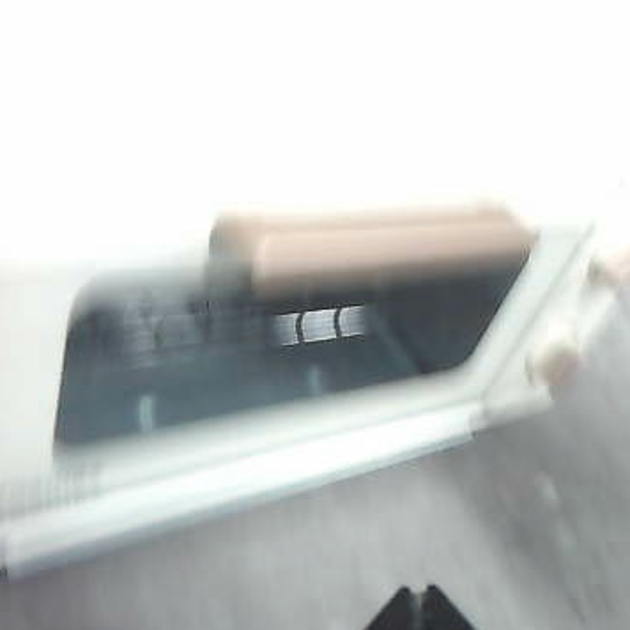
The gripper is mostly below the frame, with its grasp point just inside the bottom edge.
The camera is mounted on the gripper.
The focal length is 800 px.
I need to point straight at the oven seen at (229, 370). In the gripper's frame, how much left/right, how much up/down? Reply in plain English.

Shift 11.2 cm left and 6.8 cm down.

